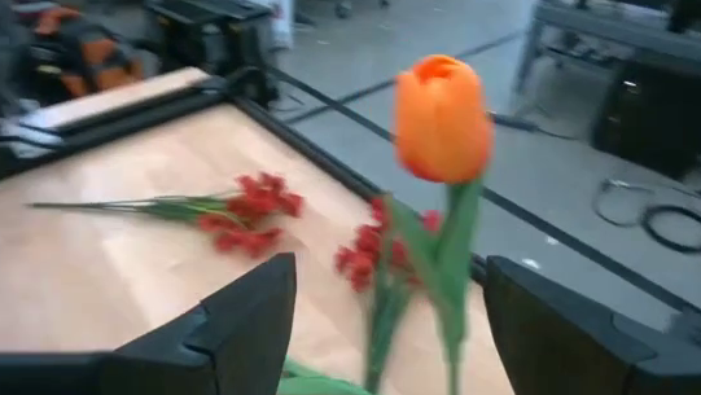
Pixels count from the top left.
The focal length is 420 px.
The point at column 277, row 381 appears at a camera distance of 9.0 centimeters.
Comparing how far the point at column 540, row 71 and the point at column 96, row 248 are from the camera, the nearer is the point at column 96, row 248.
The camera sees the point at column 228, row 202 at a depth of 51.9 centimeters.
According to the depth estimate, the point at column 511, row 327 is 9.0 centimeters from the camera.
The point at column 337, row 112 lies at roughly 244.0 centimeters from the camera.
